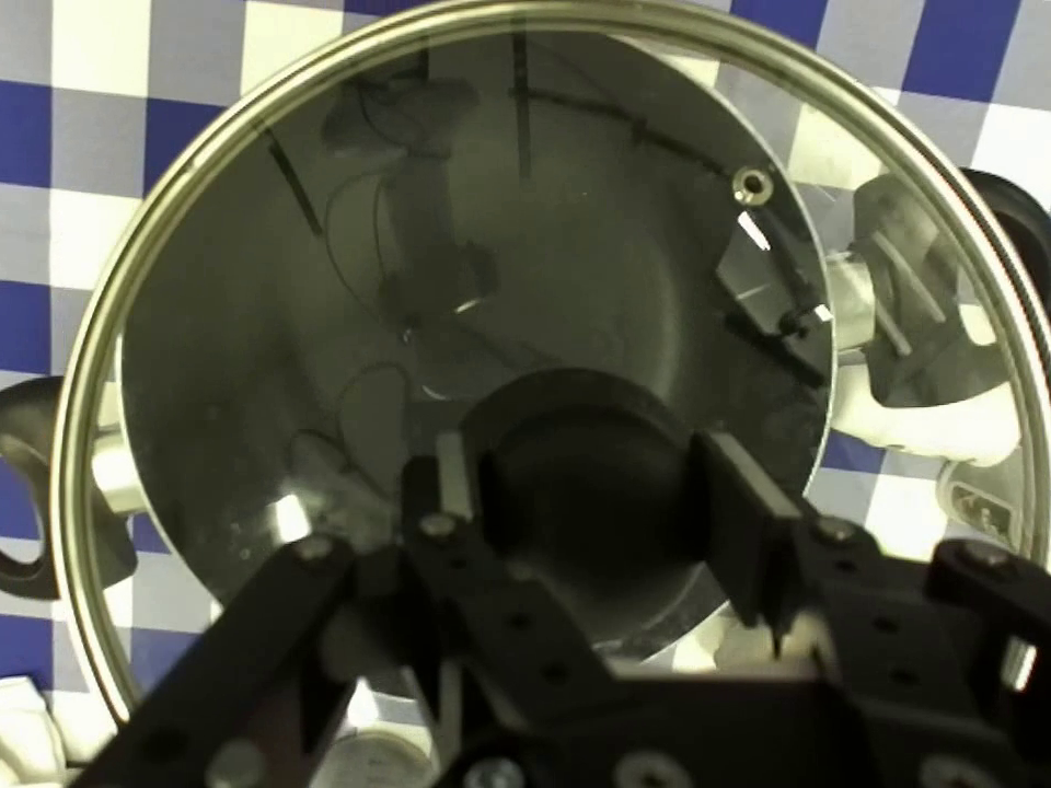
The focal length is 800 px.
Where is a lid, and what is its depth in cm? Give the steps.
Location: (545, 184)
Edges: (63, 394), (1010, 250)
Apparent size = √((1010 − 63)² + (394 − 250)²) = 958 px
Actual size ≈ 23.8 cm
Depth = focal length × actual size ÷ apparent size = 800 × 23.8 ÷ 958 = 19.9 cm
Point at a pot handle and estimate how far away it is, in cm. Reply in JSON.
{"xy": [6, 428], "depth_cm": 28.0}
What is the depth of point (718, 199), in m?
0.21
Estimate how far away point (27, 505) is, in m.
0.40
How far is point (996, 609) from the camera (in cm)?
11.1
